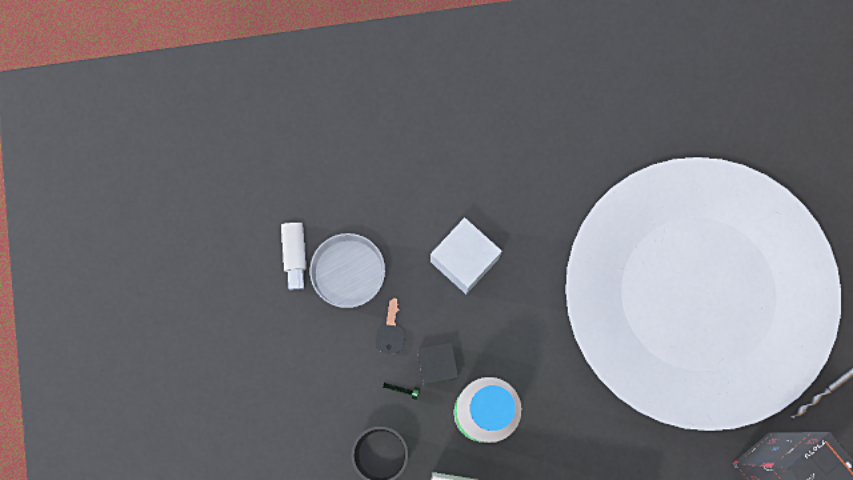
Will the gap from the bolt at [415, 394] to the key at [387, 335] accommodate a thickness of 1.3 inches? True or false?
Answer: False
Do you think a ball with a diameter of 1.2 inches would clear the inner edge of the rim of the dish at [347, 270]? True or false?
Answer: True
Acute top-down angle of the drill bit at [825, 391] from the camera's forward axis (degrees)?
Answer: 55 deg
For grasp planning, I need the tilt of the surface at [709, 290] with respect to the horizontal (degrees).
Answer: 0 deg
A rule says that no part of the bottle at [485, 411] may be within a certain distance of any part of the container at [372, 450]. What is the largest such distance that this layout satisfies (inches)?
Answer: 1.6 inches
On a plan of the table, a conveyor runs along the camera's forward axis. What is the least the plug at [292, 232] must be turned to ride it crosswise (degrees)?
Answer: 85 deg
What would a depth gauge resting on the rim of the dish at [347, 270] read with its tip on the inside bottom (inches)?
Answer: 0.7 inches
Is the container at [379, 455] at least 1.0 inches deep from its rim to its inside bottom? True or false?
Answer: True
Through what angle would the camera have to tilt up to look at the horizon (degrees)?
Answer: 80 deg
